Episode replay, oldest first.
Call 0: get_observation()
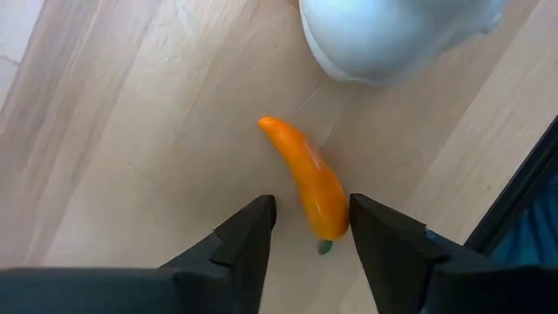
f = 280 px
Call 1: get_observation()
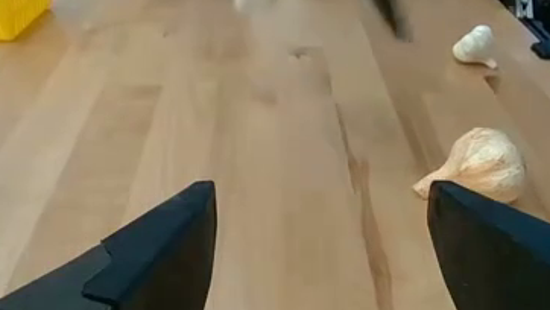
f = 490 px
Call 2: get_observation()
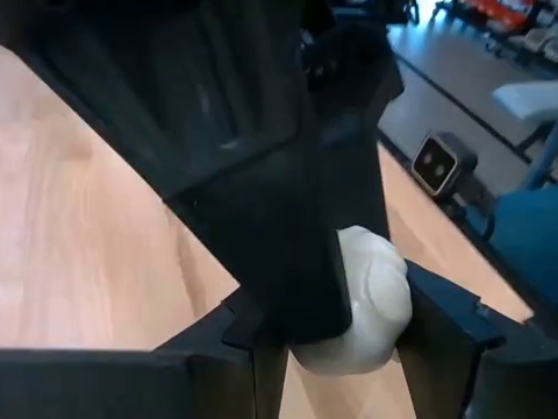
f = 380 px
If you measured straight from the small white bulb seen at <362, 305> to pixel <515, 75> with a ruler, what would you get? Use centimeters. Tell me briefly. Roughly 347.4cm.
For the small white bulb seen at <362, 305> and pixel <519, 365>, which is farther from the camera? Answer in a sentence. The small white bulb seen at <362, 305> is farther.
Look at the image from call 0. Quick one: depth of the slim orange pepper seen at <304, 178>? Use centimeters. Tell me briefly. 9.7cm.
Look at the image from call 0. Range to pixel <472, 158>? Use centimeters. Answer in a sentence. The camera is 11.8cm from pixel <472, 158>.
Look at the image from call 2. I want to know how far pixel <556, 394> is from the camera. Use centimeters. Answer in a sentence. Its depth is about 4.1cm.
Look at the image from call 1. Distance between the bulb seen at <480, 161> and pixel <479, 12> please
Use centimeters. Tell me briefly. Straight line: 33.3cm.
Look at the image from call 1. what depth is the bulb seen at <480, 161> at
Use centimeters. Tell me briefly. Roughly 29.2cm from the viewpoint.
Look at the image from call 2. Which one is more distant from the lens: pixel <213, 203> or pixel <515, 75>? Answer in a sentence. That's pixel <515, 75>.
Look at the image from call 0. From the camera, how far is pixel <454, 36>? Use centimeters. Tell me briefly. 5.8cm or so.
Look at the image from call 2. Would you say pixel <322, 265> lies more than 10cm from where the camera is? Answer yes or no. No.
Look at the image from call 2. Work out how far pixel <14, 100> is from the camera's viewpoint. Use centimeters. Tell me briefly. 38.3cm.
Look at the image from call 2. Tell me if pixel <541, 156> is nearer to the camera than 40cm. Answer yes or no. No.
